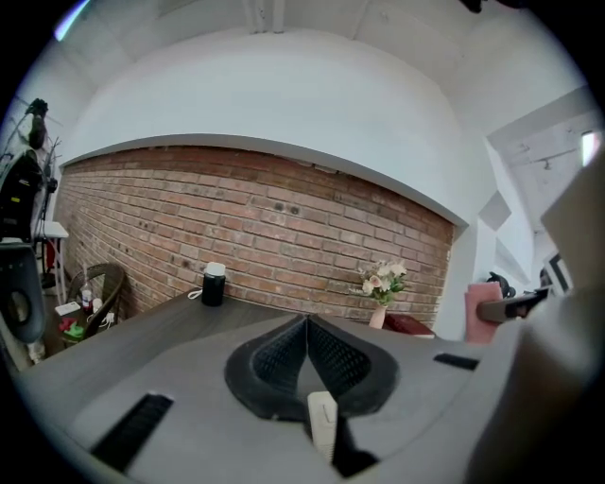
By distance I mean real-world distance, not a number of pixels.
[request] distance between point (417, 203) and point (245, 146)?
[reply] 960 mm
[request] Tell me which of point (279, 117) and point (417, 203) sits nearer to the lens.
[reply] point (279, 117)
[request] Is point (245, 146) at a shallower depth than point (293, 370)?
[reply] no
